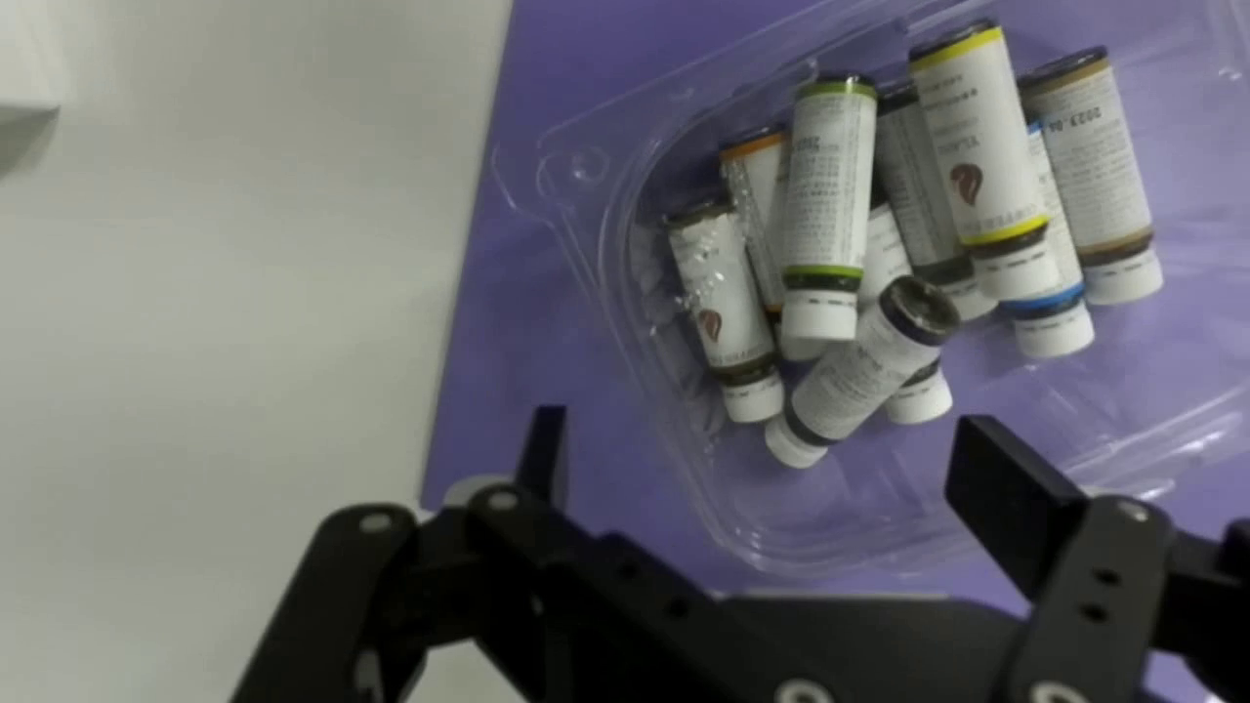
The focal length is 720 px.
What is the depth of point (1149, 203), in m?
0.239
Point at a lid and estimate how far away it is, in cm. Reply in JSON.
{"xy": [792, 450], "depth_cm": 25.5}
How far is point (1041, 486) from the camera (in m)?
0.127
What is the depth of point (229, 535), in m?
0.311
